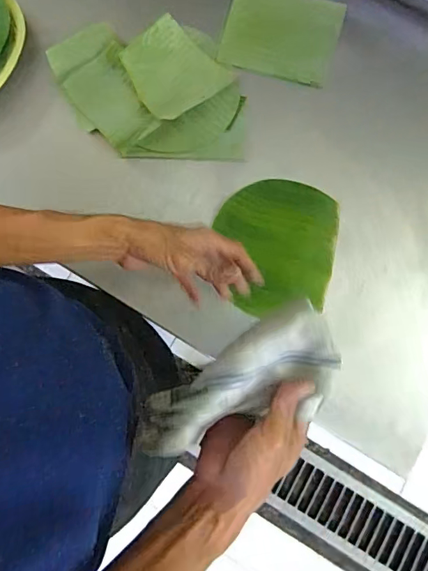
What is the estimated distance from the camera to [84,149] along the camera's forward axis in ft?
2.081

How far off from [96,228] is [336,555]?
4.850ft

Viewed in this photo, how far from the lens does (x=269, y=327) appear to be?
408 millimetres

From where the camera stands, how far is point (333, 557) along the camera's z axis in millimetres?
1523

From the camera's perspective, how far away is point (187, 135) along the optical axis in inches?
23.80

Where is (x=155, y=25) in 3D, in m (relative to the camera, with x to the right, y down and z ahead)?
(-0.089, -0.394, 0.601)

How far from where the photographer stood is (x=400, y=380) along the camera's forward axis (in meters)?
0.608

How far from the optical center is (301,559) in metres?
1.652

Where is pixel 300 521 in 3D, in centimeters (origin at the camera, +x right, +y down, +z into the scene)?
(26.4, 69.7, 151.8)

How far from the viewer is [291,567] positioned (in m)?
1.645

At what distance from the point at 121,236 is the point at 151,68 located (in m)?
0.315

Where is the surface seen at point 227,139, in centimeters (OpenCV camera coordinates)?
(1.7, -22.1, 61.6)

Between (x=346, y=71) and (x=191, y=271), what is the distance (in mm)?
428

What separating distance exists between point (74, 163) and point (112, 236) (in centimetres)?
27.4

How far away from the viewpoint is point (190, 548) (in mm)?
378

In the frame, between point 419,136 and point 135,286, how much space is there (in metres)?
0.469

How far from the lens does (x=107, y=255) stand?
0.448 m
